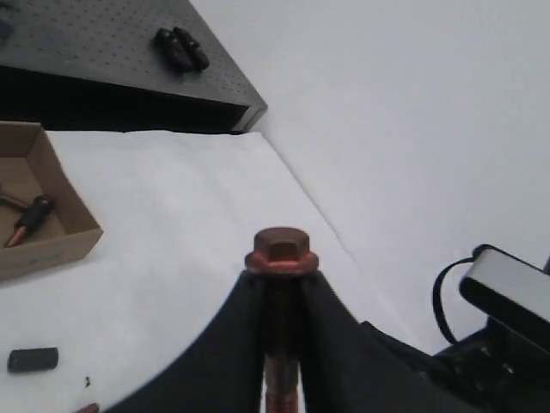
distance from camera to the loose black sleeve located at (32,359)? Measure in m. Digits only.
0.343

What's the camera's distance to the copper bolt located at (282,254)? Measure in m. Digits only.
0.105

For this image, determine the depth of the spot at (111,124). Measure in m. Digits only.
0.639

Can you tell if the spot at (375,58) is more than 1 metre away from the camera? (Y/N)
N

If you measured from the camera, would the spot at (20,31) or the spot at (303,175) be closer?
spot at (20,31)

